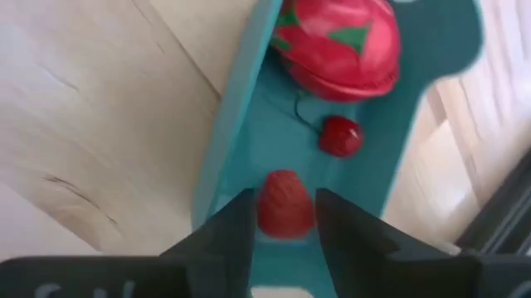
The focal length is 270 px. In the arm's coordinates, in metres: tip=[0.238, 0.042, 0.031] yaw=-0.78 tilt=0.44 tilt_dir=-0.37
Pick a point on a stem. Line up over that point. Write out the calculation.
Stem: pixel (296, 109)
Spot straight below the gripper: (290, 196)
Error right in the image ≈ 0.025 m
Error up in the image ≈ 0.033 m
Image right, in the arm's axes = (cos(yaw), sin(yaw)) = (cos(-0.78), sin(-0.78)) = (0.711, -0.703)
Image up, in the arm's axes = (-sin(yaw), cos(yaw)) = (0.703, 0.711)
Move = error right × image right + error up × image up = 0.025 × (0.711, -0.703) + 0.033 × (0.703, 0.711) = (0.041, 0.006) m
New position = tip + move = (0.238, 0.042) + (0.041, 0.006) = (0.279, 0.048) m
Distance to move = √(0.041² + 0.006²) = 0.041 m
Lined up before moving (within 0.02 m)? 0.041 ≥ 0.02, so no
